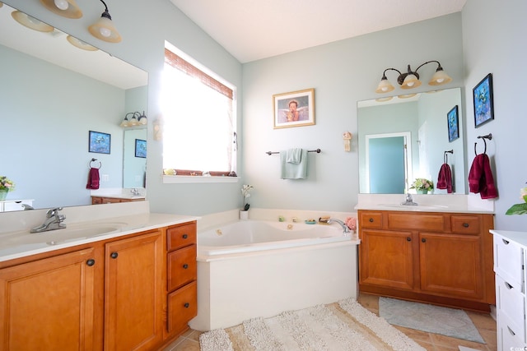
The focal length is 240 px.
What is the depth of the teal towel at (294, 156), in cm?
296.1
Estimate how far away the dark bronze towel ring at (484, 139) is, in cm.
192.2
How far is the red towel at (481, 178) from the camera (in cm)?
189.2
